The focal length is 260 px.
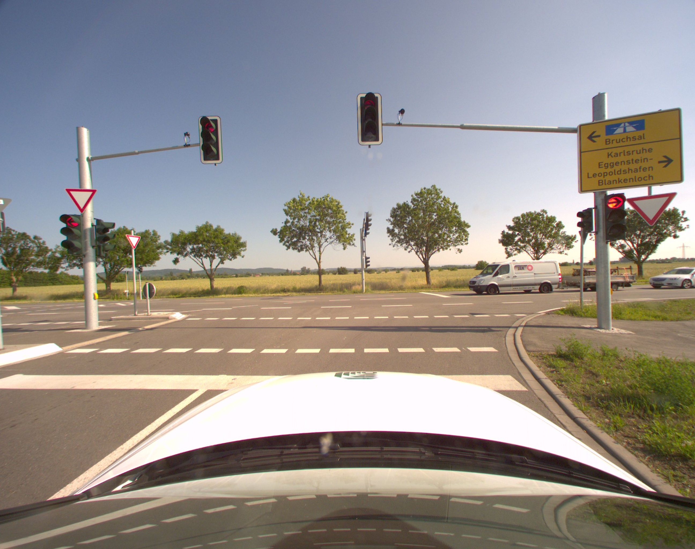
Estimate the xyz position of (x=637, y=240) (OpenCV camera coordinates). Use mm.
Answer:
(39077, -4346, 35594)

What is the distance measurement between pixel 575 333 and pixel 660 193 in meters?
4.12

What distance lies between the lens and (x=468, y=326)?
7.29 m

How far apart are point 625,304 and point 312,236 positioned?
31.8 m

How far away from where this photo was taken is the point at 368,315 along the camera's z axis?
381 inches

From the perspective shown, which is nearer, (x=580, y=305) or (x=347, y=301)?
(x=580, y=305)

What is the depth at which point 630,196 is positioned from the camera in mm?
6766

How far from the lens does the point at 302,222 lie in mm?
32860

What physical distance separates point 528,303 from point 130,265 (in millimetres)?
44087

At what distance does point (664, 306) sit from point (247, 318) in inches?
639

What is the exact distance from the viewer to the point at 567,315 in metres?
8.79

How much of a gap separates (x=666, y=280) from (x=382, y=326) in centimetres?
2415

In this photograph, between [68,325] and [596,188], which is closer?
[596,188]

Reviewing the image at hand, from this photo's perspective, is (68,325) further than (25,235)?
No

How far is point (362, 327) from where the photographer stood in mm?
7427

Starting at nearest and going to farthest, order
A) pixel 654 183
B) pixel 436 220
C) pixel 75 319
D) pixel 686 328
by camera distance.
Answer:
pixel 654 183 < pixel 686 328 < pixel 75 319 < pixel 436 220

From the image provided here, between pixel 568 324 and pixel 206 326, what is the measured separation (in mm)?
10590

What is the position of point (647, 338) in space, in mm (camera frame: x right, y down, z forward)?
(6725, 1482, 5918)

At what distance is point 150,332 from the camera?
7.41m

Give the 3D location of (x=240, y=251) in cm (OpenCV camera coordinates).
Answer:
(-1608, -303, 3746)

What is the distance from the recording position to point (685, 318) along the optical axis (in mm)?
8270

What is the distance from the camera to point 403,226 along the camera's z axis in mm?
32667

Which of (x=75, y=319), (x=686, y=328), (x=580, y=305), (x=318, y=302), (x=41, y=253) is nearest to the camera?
(x=686, y=328)
